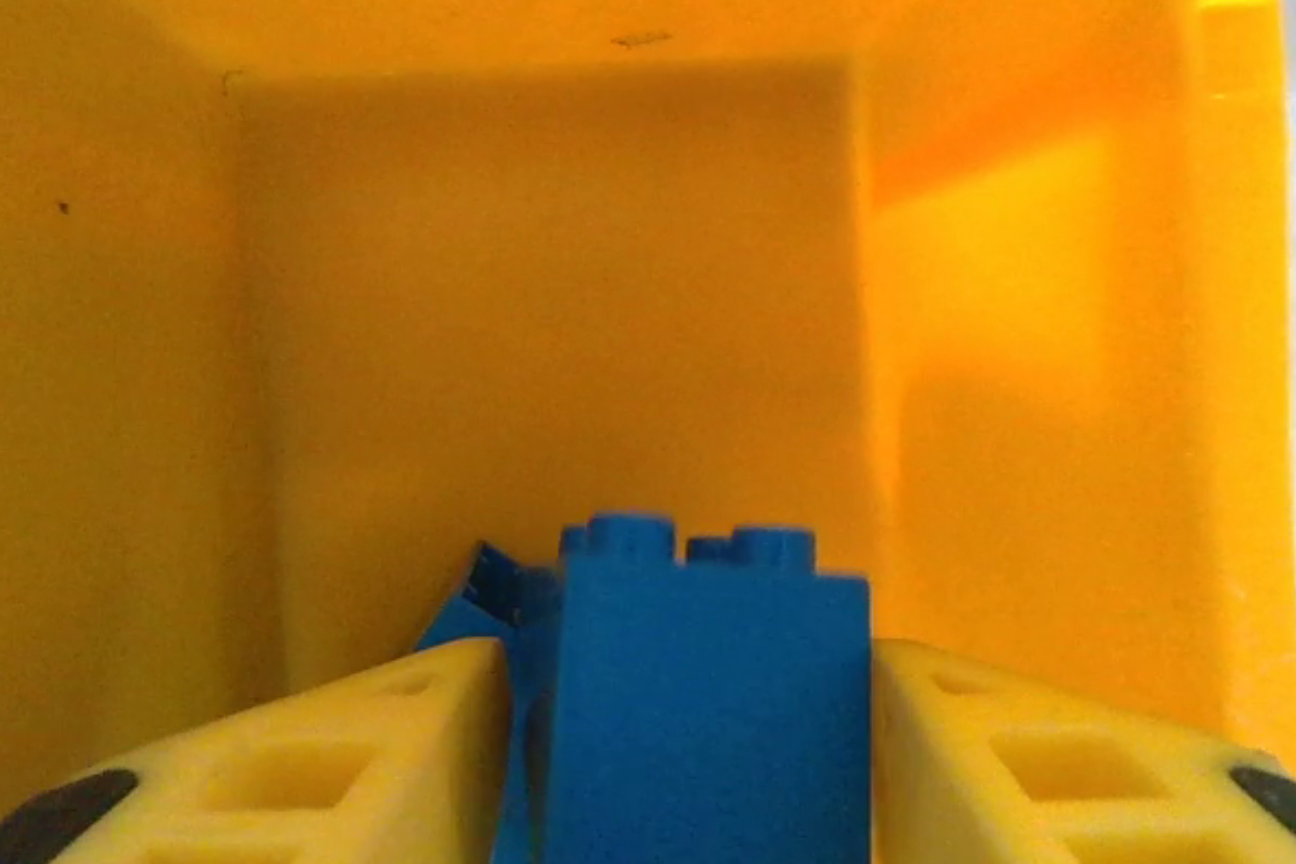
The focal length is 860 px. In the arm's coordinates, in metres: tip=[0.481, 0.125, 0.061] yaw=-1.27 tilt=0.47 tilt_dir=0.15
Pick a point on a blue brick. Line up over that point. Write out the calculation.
Blue brick: pixel (714, 698)
Where the gripper would land: (687, 682)
Error right in the image ≈ 0.002 m
Error up in the image ≈ 0.004 m
Image right, in the arm's axes = (cos(yaw), sin(yaw)) = (cos(-1.27), sin(-1.27)) = (0.296, -0.955)
Image up, in the arm's axes = (-sin(yaw), cos(yaw)) = (0.955, 0.296)
Move = error right × image right + error up × image up = 0.002 × (0.296, -0.955) + 0.004 × (0.955, 0.296) = (0.004, -0.001) m
New position = tip + move = (0.481, 0.125) + (0.004, -0.001) = (0.485, 0.124) m
Length of the move = √(0.004² + (-0.001)²) = 0.004 m
Lined up before the move (within 0.02 m)? 0.004 < 0.02, so yes
